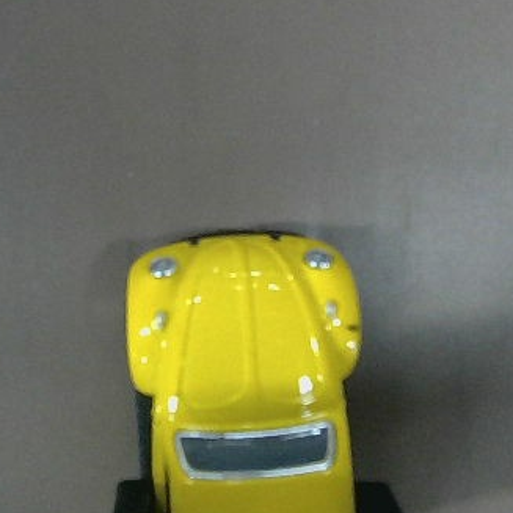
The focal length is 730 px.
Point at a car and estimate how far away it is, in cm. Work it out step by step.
Position in the image: (243, 320)
Endpoints: (150, 432), (346, 430)
Size in pixels = sqrt((346 - 150)**2 + (432 - 430)**2) = 196 px
True size ~ 3.7 cm
Distance from the camera = focal length * true size / size in pixels = 730 * 3.7 / 196 = 13.8 cm
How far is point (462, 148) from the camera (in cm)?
16.7
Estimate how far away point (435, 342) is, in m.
0.171
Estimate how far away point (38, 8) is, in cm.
15.9
